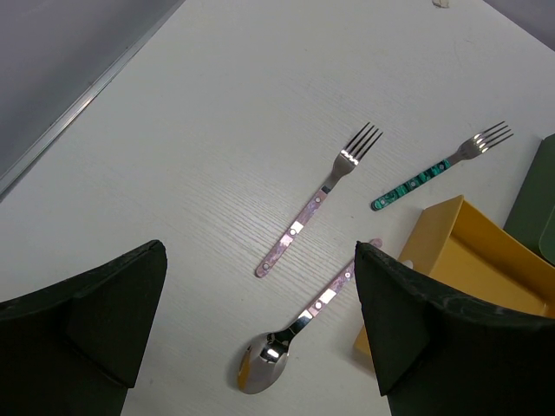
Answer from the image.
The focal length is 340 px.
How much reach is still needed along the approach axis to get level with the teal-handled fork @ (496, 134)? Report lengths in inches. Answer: 11.2 inches
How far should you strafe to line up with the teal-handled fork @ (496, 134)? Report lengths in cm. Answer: 30.4 centimetres right
